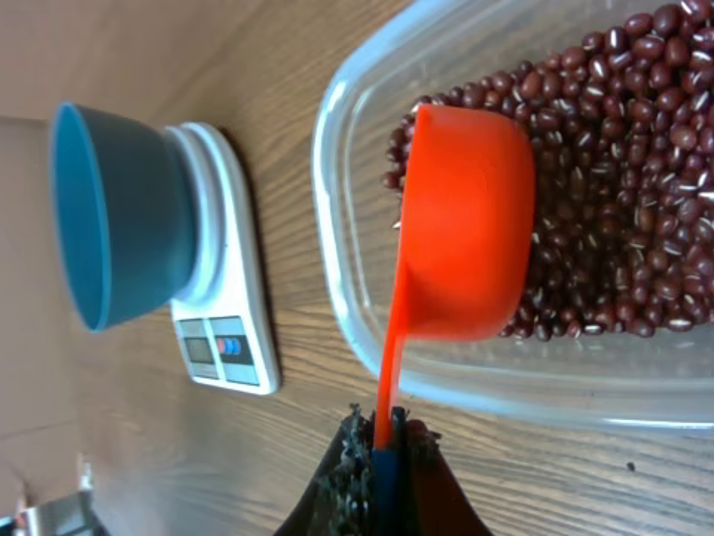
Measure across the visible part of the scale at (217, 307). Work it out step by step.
Physical span ≈ 21.4 cm
Edges: (189, 122), (233, 390)
Span in the image = √((233 - 189)² + (390 - 122)²) = 272 px
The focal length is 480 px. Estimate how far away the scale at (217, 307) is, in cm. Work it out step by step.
Depth = focal length · physical span / span in the image = 480 · 21.4 / 272 = 37.8 cm
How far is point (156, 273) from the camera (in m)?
0.329
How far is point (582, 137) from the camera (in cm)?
15.4
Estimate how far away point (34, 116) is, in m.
0.912
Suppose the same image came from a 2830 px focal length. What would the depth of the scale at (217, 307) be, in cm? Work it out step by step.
Depth = focal length · physical span / span in the image = 2830 · 21.4 / 272 = 222.7 cm
